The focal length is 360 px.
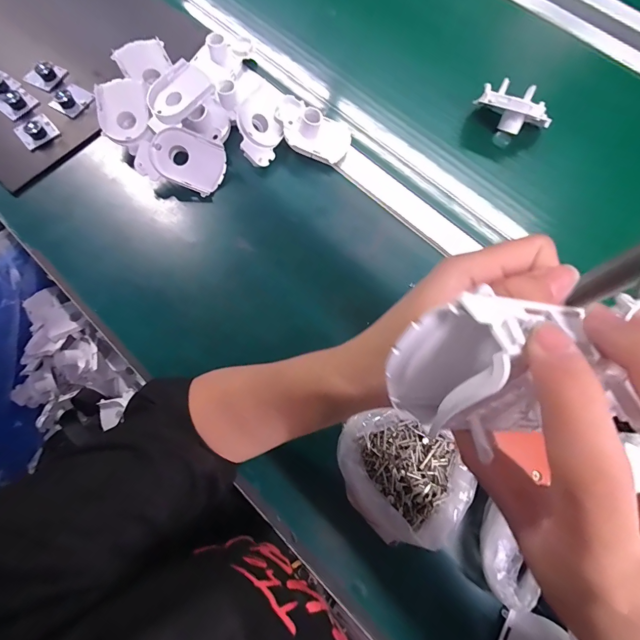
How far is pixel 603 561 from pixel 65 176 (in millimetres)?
603

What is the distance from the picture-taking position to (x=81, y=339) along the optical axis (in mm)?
666

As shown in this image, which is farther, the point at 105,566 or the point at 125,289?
the point at 125,289

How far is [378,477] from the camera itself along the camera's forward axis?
0.293 m

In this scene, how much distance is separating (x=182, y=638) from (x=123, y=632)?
29 mm

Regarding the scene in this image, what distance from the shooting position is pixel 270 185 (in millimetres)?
469

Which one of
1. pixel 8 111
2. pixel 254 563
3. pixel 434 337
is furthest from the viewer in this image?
pixel 8 111

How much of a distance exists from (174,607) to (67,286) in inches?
14.55

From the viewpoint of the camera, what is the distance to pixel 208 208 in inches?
18.10

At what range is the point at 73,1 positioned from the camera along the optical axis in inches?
30.18

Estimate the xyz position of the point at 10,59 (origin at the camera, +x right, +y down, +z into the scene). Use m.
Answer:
(-0.628, -0.529, 0.718)

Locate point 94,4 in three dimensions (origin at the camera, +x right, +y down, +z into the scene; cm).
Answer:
(-51.0, -71.4, 79.9)

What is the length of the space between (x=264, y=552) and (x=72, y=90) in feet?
2.017

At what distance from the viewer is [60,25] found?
773mm

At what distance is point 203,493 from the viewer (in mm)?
270

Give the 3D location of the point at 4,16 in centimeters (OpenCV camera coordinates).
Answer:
(-61.1, -58.7, 68.3)

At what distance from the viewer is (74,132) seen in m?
0.478

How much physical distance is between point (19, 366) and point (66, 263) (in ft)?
1.177

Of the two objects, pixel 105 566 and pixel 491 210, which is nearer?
pixel 105 566

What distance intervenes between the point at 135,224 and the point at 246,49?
0.991 ft

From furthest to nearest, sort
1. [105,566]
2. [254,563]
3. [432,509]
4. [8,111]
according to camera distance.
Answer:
[8,111] > [432,509] > [254,563] > [105,566]

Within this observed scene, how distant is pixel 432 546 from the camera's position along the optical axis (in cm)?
26.8

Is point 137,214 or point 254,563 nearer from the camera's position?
point 254,563
